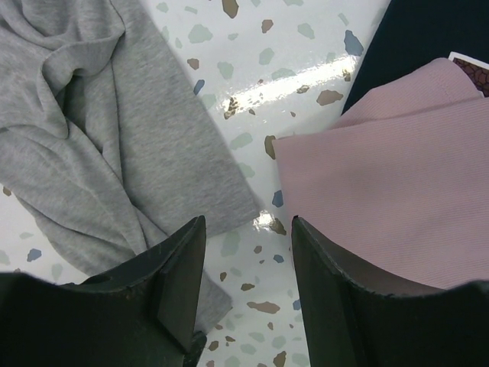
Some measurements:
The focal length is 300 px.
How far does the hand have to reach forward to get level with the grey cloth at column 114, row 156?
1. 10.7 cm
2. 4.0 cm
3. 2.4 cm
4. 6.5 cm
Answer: 1.
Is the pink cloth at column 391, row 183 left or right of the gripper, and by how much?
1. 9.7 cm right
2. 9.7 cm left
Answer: 1.
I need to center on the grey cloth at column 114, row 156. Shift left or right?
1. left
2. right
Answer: 1.
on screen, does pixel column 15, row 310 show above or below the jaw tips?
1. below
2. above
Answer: 1.
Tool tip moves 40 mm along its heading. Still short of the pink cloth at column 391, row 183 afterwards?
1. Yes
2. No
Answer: 1.
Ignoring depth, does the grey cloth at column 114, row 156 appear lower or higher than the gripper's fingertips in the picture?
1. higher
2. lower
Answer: 1.
